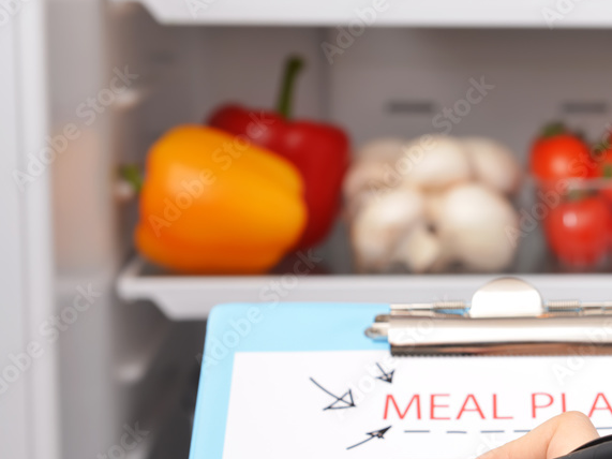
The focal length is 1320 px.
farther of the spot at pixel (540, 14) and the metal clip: the spot at pixel (540, 14)
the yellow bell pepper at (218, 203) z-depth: 27.8 inches
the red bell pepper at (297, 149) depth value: 30.9 inches
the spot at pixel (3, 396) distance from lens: 24.1 inches
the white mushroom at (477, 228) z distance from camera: 28.5 inches
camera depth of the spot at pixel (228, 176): 28.0 inches
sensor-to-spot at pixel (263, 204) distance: 28.3 inches
